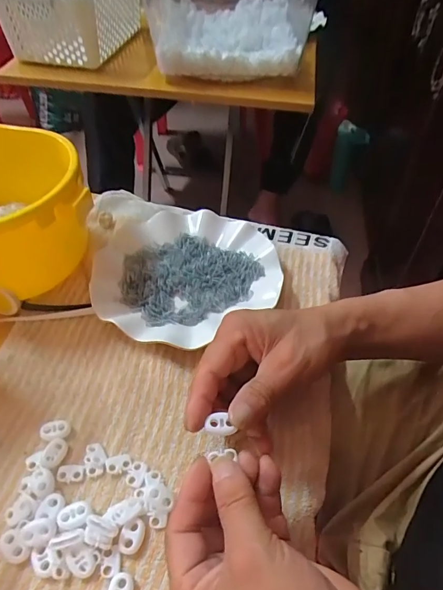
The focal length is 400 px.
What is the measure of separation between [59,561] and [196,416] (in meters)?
0.13

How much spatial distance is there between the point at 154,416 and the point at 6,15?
2.669ft

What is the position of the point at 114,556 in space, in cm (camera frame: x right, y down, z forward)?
(-7.0, 17.1, 24.2)

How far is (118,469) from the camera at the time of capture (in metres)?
0.28

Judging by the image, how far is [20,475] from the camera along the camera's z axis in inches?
10.97

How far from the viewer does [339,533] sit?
343 millimetres

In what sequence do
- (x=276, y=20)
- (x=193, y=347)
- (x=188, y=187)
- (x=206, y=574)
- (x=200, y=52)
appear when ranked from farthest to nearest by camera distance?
(x=188, y=187) → (x=276, y=20) → (x=200, y=52) → (x=193, y=347) → (x=206, y=574)

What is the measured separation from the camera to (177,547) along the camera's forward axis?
0.21 meters

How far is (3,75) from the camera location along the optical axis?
0.82m

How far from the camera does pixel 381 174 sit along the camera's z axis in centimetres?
139.4

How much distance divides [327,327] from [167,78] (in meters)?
0.69

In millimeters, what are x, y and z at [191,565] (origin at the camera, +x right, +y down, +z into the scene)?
(-16, 147, 201)

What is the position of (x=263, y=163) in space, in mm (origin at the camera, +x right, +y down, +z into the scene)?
(130, -395, 1268)

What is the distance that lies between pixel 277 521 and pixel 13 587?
0.17 m

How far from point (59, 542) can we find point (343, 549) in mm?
244

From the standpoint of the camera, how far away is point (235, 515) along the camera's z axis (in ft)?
0.64

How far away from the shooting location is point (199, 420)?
0.26m

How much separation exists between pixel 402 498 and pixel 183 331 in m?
0.24

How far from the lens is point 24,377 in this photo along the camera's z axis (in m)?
0.34

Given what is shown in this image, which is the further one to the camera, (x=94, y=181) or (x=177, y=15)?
(x=94, y=181)

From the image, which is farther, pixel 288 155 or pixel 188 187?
pixel 188 187

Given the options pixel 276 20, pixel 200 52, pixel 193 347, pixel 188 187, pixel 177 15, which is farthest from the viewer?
pixel 188 187

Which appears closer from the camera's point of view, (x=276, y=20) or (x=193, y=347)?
(x=193, y=347)
